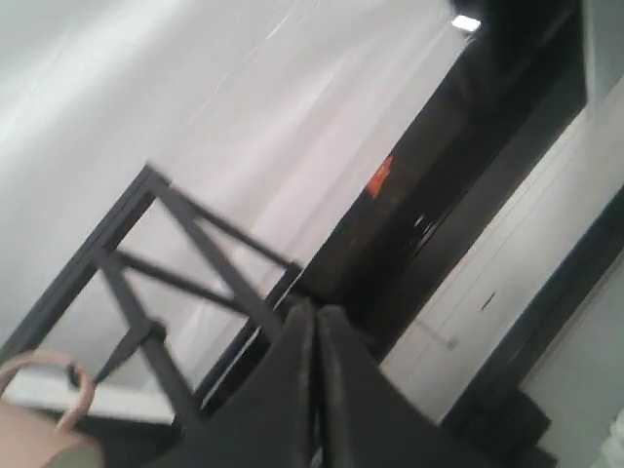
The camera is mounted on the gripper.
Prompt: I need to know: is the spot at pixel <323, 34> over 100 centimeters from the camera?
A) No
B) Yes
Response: A)

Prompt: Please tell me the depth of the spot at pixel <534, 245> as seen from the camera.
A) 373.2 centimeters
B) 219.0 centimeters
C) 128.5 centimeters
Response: B)

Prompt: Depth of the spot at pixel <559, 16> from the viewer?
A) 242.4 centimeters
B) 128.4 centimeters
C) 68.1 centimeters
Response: A)

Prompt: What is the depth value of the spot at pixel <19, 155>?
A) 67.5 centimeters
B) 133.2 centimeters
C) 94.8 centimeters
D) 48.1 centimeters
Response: A)

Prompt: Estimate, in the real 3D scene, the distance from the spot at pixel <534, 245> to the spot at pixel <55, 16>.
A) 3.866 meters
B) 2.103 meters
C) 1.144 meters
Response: B)

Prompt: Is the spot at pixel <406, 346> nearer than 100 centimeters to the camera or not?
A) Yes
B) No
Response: B)

